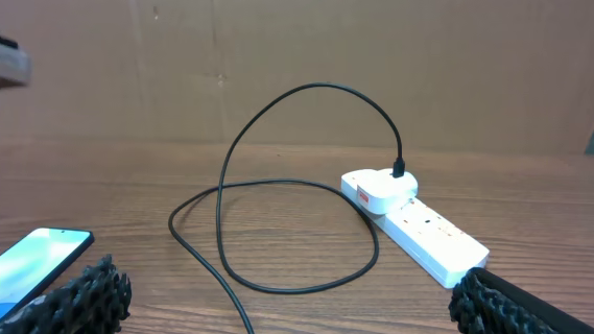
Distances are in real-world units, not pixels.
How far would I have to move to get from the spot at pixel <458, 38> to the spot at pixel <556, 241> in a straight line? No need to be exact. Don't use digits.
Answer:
thirty-three centimetres
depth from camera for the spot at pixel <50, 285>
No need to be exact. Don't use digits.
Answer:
thirty-three centimetres
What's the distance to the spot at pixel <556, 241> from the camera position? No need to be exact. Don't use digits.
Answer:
thirty-nine centimetres
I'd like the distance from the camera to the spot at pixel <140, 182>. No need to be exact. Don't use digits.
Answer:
fifty-two centimetres
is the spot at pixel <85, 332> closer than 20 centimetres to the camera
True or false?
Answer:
true
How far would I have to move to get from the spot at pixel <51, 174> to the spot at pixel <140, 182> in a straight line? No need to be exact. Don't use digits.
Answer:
fifteen centimetres
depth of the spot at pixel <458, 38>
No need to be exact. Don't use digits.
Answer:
fifty-three centimetres
